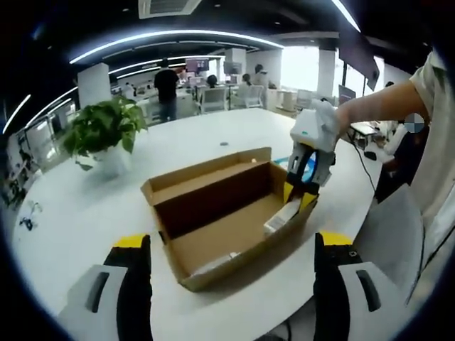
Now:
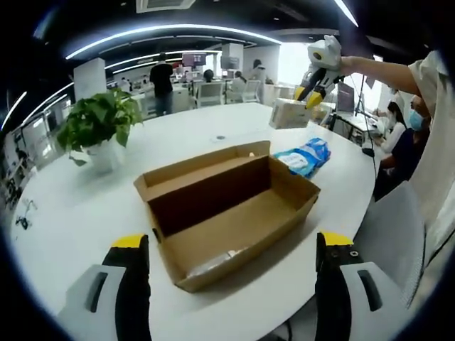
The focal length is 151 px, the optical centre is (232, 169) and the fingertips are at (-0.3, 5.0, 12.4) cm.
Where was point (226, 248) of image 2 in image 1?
[229, 250]
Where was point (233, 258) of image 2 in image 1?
[235, 258]
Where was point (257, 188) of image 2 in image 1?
[259, 193]
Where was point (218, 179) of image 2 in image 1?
[222, 184]
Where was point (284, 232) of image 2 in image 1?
[286, 234]
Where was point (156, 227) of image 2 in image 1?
[162, 230]
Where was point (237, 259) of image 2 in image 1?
[238, 260]
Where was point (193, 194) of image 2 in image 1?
[198, 198]
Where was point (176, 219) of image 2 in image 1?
[182, 222]
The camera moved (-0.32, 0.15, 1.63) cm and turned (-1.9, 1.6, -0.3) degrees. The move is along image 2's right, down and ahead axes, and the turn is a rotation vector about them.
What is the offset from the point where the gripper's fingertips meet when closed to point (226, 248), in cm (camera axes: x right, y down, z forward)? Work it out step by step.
In image 1: (229, 250)
Lens distortion: small
Without the rotation = (229, 250) rotated by (1.9, -1.6, 0.3) degrees = (224, 244)
Disparity in y = 244 − 248 = -4 px, too small to triangulate
Depth ≈ 25.0 cm
Right of the camera ≈ -1.2 cm
Down from the camera ≈ 14.6 cm
From the fingertips = (right, down, depth) − fingertips = (-1.2, 14.6, 25.0) − (-0.3, 5.0, 12.4) = (-0.9, 9.6, 12.6) cm
If I closed now, would that point be between the fingertips? no
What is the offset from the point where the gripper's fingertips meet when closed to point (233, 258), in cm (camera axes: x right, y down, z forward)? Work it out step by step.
In image 1: (235, 258)
Lens distortion: too large to triangulate
Depth ≈ 16.4 cm
Right of the camera ≈ 0.1 cm
Down from the camera ≈ 11.1 cm
From the fingertips = (right, down, depth) − fingertips = (0.1, 11.1, 16.4) − (-0.3, 5.0, 12.4) = (0.4, 6.1, 4.0) cm
If I closed now, would that point be between the fingertips? no
